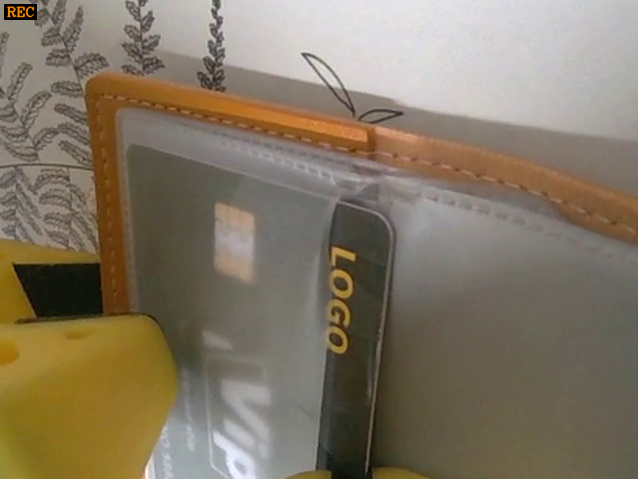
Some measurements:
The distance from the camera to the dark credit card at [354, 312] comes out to 8 cm.
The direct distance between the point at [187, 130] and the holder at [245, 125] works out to 1 cm.
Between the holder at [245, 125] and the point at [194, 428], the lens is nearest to the holder at [245, 125].
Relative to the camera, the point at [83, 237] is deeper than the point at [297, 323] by 5 cm.
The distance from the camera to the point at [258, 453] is 11 cm.
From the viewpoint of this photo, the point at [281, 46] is 9 cm away.
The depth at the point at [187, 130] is 10 cm.
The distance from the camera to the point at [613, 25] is 6 cm.
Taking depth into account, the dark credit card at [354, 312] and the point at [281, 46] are 4 cm apart.
